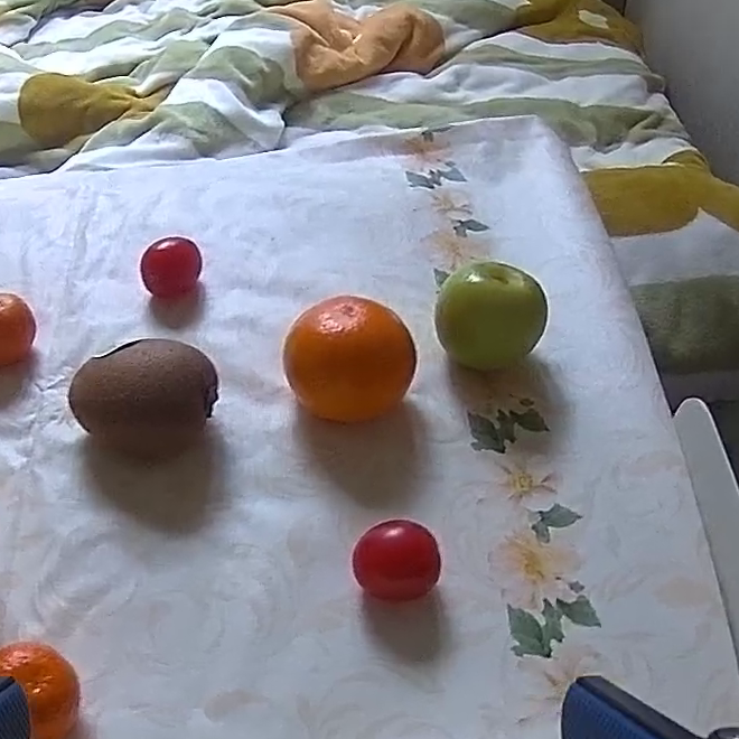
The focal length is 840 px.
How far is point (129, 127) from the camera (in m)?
0.715
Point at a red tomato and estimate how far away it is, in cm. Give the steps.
Location: (400, 553)
Opposite edges: (352, 560), (440, 560)
Apparent span = 440 − 352 = 88 px
Real span ≈ 3.2 cm
Depth = focal length × real span / apparent span = 840 × 3.2 / 88 = 30.5 cm
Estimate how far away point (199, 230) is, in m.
0.437
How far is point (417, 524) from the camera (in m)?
0.332
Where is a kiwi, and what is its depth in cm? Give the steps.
Location: (145, 396)
Opposite edges: (123, 452), (160, 339)
Apparent span = √((160 − 123)² + (452 − 339)²) = 119 px
Real span ≈ 4.8 cm
Depth = focal length × real span / apparent span = 840 × 4.8 / 119 = 33.9 cm
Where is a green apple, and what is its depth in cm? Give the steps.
Location: (487, 306)
Opposite edges: (490, 261), (490, 370)
Apparent span = 370 − 261 = 109 px
Real span ≈ 4.9 cm
Depth = focal length × real span / apparent span = 840 × 4.9 / 109 = 37.8 cm
